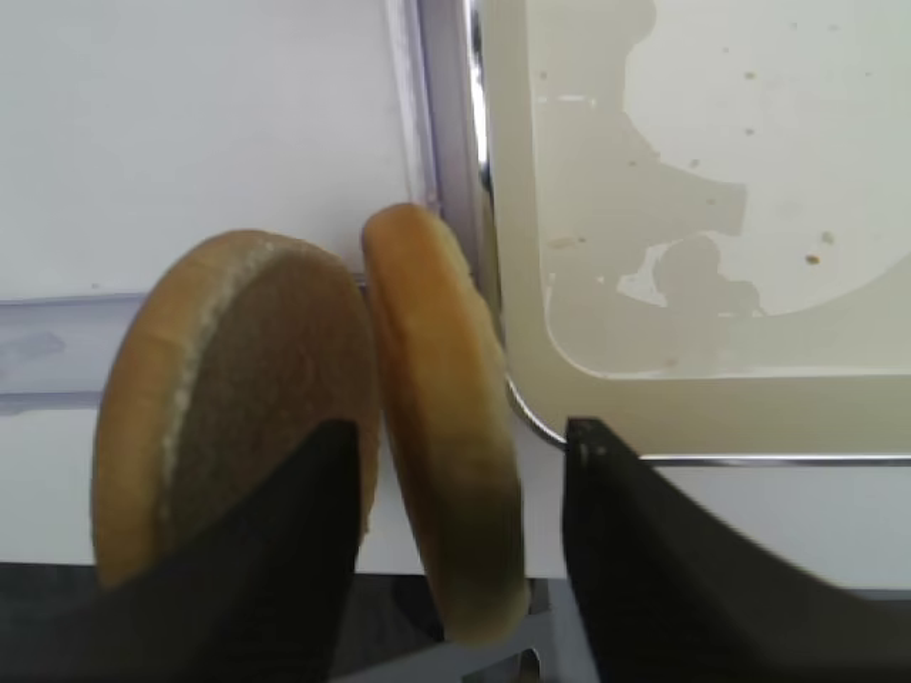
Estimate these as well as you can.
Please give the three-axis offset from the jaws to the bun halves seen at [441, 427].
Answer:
0.3cm to the left, 1.4cm up, 0.9cm back
